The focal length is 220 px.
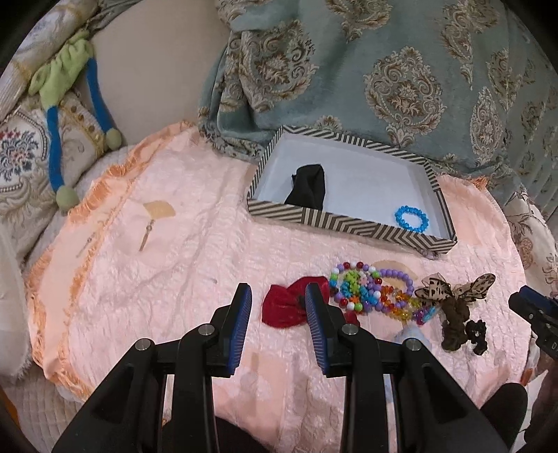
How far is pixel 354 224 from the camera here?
273 mm

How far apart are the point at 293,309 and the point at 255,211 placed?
0.487 feet

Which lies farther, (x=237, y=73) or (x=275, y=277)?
(x=237, y=73)

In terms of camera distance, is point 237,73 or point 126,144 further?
point 126,144

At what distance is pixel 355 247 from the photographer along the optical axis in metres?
0.279

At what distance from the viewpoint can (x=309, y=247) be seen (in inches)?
10.80

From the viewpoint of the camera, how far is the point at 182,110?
1.558ft

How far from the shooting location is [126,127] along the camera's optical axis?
50.4cm

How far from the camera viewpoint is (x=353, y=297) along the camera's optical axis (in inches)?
9.02

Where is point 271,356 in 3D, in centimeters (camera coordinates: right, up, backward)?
(-0.8, -12.2, -18.8)

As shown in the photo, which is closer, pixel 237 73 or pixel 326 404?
pixel 326 404

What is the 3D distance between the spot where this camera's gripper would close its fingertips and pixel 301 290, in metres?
0.099

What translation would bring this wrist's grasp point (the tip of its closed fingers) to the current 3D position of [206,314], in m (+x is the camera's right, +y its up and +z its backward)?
(-0.076, -0.050, -0.075)

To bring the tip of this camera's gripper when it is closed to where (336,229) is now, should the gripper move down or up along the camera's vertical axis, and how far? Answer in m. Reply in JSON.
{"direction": "up", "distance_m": 0.041}

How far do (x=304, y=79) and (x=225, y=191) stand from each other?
0.282 metres

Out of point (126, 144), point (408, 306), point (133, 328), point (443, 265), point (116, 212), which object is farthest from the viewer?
point (126, 144)

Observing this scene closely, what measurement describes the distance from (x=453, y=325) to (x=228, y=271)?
0.283 meters

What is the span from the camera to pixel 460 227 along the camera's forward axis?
315 mm

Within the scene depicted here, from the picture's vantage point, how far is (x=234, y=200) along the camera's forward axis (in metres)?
0.308

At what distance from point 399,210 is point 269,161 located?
241 mm

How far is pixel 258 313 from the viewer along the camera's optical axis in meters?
0.217

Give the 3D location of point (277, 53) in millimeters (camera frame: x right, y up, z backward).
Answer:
(-3, 391, -344)

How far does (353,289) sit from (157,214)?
12.19 inches

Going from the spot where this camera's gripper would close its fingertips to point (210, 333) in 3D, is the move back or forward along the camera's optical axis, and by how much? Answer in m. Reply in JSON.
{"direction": "back", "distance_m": 0.057}

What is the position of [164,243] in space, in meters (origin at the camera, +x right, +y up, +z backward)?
(-0.164, -0.014, -0.276)

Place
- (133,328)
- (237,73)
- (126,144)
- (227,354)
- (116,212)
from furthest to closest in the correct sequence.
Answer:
1. (126,144)
2. (237,73)
3. (116,212)
4. (133,328)
5. (227,354)

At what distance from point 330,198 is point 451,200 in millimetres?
312
